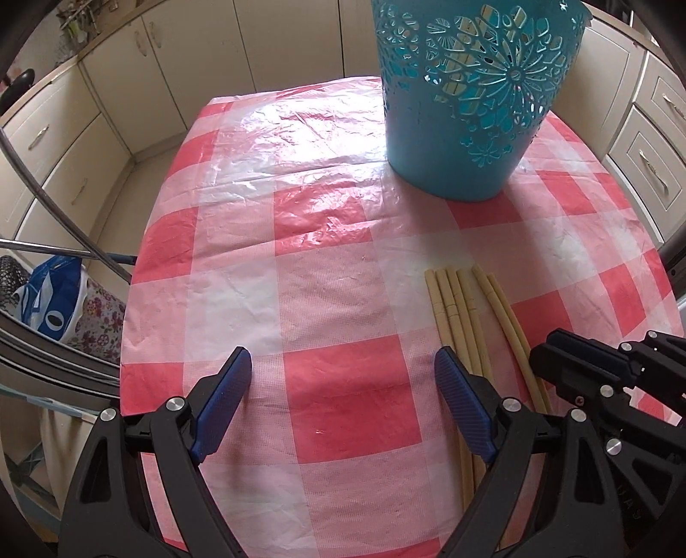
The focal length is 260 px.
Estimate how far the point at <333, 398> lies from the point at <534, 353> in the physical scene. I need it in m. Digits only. 0.103
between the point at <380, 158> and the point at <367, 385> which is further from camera point at <380, 158>
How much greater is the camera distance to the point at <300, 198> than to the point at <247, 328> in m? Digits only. 0.040
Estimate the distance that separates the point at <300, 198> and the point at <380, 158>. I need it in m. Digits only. 0.072
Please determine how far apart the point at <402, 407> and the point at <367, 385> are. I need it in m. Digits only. 0.020
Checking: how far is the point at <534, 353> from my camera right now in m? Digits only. 0.104
